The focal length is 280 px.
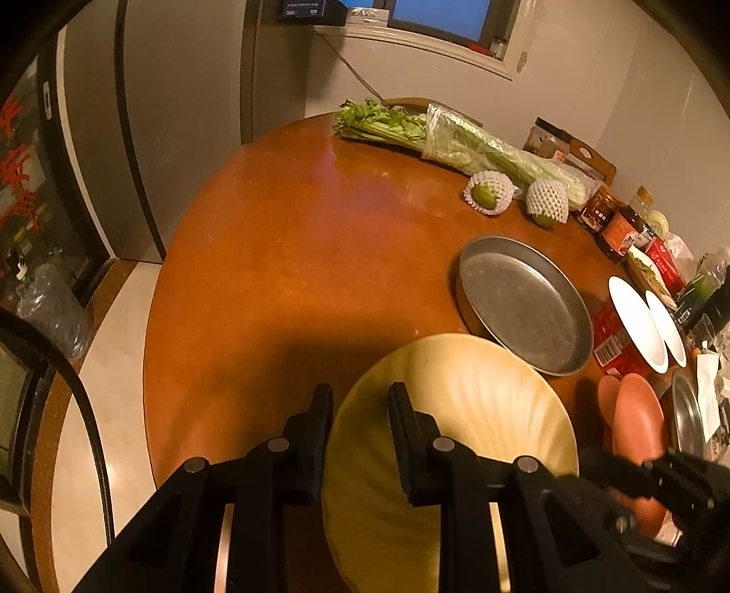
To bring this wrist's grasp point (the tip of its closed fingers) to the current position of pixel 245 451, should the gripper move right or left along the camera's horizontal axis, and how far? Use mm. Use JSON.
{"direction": "left", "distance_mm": 57}

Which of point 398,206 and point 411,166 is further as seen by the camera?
point 411,166

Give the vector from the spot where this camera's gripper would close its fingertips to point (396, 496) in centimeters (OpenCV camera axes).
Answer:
(1.4, 3.7, -3.3)

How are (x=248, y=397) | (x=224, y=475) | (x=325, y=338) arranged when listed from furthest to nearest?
(x=325, y=338) > (x=248, y=397) > (x=224, y=475)

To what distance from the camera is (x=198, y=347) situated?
0.144 meters

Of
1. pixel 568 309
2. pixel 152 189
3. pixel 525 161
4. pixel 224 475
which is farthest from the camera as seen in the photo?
pixel 152 189

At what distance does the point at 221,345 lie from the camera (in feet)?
0.486

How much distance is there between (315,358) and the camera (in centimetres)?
15.5

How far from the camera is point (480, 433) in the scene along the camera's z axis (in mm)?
133

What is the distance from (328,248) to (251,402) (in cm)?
12.7

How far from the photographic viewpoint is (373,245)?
0.220 m

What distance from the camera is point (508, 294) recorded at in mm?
213

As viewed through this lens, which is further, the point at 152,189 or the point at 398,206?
the point at 152,189

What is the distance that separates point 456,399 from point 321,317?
0.306ft

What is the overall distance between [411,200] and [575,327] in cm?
20.9

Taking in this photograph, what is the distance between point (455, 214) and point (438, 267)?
9.9 centimetres

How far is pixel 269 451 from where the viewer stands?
0.243 ft

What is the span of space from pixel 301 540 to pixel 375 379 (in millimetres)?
87

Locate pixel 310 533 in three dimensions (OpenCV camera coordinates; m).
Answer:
(-0.024, 0.099, 0.100)

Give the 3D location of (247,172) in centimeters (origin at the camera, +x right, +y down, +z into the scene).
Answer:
(-13.0, -16.6, 26.7)

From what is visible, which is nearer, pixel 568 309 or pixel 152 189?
pixel 568 309

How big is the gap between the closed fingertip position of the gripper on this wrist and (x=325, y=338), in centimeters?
4.6

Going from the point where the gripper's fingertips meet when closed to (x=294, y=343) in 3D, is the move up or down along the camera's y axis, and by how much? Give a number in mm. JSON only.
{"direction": "up", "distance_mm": 21}

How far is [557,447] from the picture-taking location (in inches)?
4.81

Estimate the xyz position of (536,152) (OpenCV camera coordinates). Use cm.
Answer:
(36.1, -34.6, 42.0)

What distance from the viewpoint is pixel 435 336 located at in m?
0.149

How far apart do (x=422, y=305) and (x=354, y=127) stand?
30.2 cm
